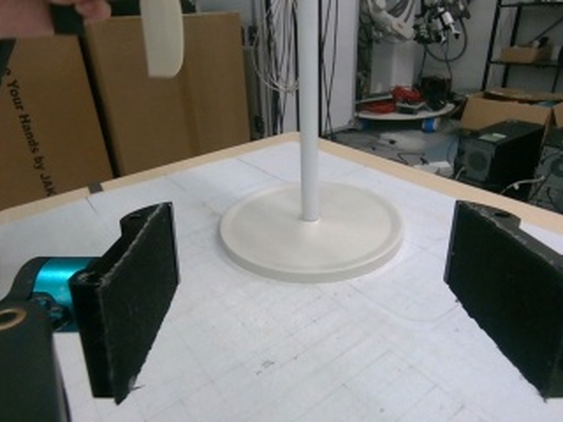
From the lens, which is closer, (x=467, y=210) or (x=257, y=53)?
(x=467, y=210)

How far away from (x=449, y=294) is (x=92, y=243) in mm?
386

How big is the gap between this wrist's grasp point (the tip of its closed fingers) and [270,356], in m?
0.202

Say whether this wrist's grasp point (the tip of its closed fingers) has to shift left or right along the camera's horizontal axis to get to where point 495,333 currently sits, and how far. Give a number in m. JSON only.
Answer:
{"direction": "right", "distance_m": 0.041}

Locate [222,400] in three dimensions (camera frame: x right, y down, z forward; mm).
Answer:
(-40, 128, 255)

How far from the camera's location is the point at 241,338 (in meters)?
0.303

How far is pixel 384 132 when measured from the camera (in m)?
2.920

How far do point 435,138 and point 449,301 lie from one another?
8.788 ft

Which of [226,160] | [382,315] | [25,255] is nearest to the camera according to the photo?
[382,315]

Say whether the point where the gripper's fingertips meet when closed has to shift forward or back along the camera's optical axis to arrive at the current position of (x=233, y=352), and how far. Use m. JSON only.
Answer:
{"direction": "forward", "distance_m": 0.179}

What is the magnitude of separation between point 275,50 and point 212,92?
2.025 feet

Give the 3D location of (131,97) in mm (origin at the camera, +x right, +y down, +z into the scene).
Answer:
(-674, -509, 1691)

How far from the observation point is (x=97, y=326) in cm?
6.4

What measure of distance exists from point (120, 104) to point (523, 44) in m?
2.822

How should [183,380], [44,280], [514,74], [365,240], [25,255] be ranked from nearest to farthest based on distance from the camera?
[44,280] → [183,380] → [365,240] → [25,255] → [514,74]

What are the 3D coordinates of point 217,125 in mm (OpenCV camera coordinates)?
(-340, -452, 2016)

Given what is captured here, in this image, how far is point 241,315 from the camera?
12.80 inches

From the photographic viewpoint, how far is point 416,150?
2.564 meters

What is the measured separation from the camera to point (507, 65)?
117.98 inches

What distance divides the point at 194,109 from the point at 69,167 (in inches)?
25.27

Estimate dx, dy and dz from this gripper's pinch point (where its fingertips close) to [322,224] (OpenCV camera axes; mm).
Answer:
(40, 7, 322)

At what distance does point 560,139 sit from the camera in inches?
62.07

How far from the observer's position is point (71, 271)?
0.076 m

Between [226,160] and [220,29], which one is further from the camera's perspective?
[220,29]

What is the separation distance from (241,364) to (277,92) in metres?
1.296

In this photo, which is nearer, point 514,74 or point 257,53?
point 257,53

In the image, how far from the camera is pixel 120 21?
61.98 inches
